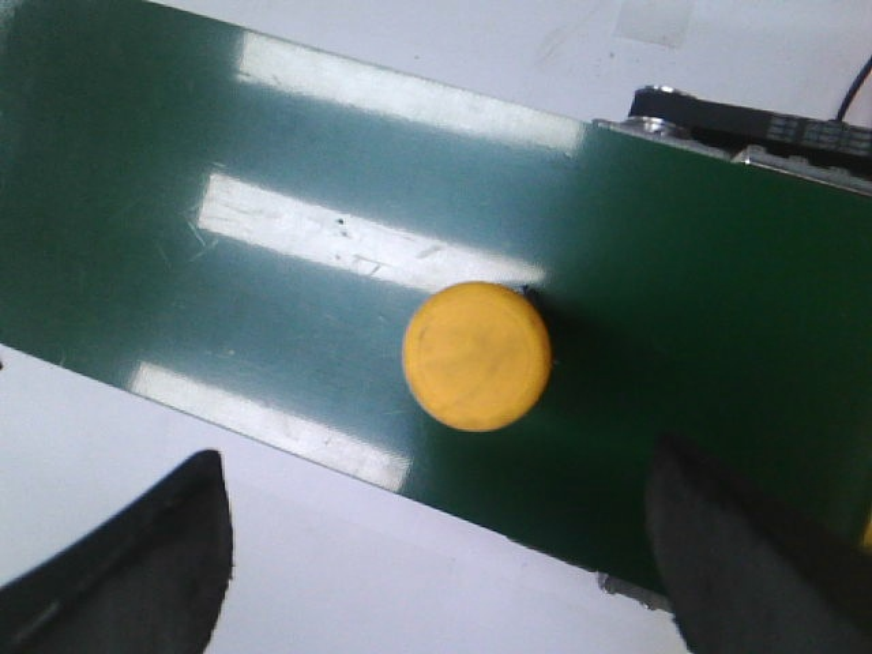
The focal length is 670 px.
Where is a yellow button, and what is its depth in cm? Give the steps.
Location: (477, 348)
Opposite edges: (477, 282), (477, 431)
Size in pixels = 431 - 282 = 149 px
Physical size ≈ 3.9 cm
Distance from the camera = focal length * physical size / size in pixels = 670 * 3.9 / 149 = 17.5 cm
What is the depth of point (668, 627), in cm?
30.0
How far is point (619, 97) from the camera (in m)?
0.30
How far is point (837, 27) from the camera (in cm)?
28.8
